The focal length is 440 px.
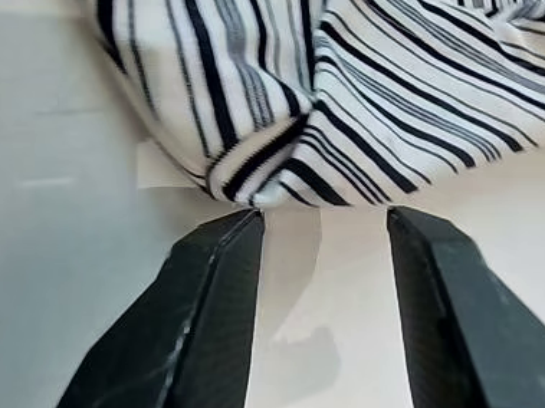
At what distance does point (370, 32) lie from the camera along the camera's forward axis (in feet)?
0.444

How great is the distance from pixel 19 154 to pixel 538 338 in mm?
111

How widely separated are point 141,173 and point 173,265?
0.048 m

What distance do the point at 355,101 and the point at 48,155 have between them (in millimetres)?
80

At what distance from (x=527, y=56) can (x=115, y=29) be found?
14.0 cm

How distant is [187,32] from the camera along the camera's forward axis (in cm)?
11.3

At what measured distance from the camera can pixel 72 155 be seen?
0.367 feet

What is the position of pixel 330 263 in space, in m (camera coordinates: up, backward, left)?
(-0.018, -0.129, -0.017)

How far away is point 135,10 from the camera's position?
0.112m

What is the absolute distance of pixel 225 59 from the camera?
114mm

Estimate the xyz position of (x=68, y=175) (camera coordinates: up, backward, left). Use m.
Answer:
(0.007, -0.111, 0.048)

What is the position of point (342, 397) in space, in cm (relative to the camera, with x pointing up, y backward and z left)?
(-5.5, -12.4, -2.0)

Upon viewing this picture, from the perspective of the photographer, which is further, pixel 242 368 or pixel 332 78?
pixel 332 78

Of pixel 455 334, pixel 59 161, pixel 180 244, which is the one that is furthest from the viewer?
pixel 59 161

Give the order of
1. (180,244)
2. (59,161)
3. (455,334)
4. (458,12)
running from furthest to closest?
1. (458,12)
2. (59,161)
3. (180,244)
4. (455,334)

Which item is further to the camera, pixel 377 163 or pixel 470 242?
pixel 377 163

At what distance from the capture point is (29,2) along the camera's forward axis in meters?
0.114

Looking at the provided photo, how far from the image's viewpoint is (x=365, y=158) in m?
0.119

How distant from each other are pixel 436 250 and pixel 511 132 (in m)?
0.098

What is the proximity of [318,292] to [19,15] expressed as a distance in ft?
0.338

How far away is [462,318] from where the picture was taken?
0.192 feet

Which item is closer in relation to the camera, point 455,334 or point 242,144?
point 455,334

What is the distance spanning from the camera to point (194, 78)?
112 mm
